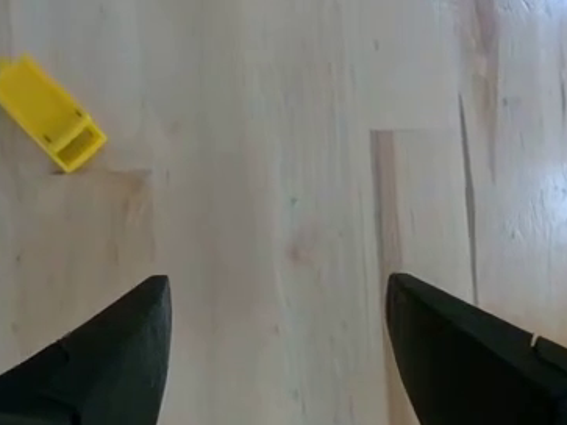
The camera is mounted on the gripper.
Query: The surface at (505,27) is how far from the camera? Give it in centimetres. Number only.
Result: 23.1
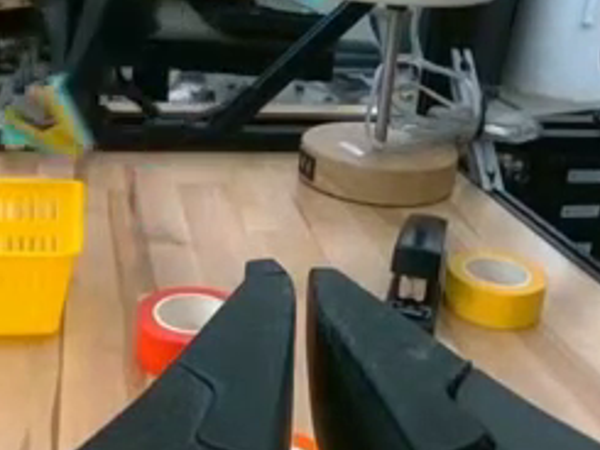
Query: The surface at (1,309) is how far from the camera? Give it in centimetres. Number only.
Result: 43.4
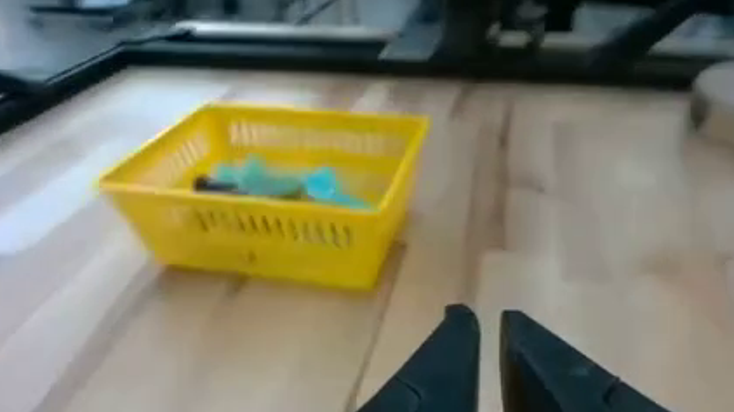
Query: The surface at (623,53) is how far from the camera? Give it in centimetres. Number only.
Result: 53.5
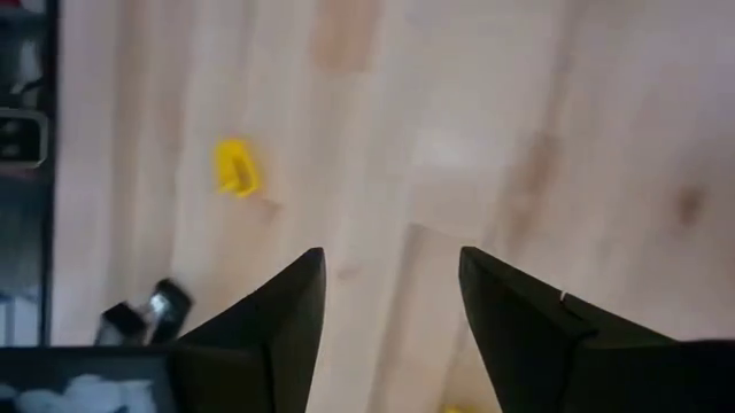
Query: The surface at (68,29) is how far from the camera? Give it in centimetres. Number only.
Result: 30.2
